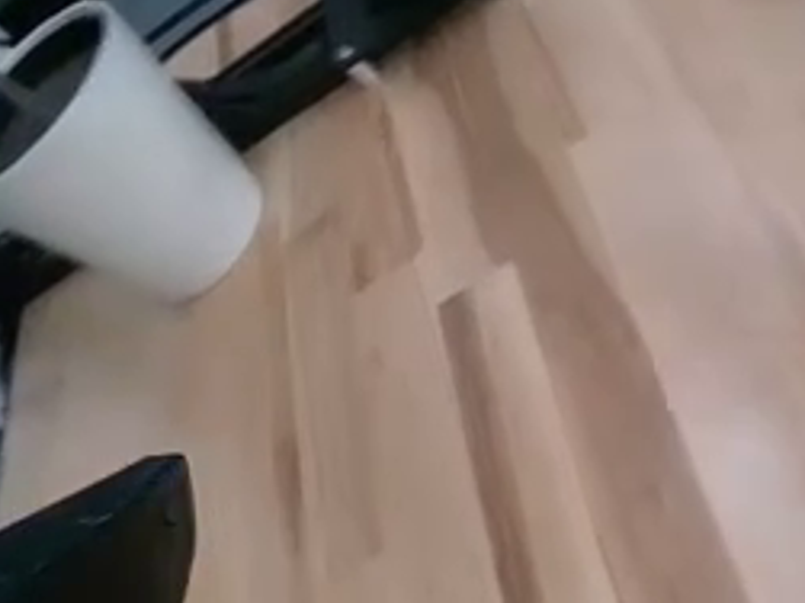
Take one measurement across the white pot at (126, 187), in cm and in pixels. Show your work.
True span ≈ 11.1 cm
Edge pixels: (39, 241), (184, 95)
Span in the image = sqrt((184 - 39)^2 + (241 - 95)^2) = 206 px
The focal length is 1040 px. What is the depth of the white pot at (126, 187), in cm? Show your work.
Distance = focal length * true span / span in the image = 1040 * 11.1 / 206 = 56.0 cm
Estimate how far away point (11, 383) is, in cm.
68.5
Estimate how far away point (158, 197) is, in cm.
56.4
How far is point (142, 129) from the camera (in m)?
0.55
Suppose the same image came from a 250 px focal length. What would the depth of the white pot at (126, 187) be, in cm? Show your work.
Distance = focal length * true span / span in the image = 250 * 11.1 / 206 = 13.5 cm
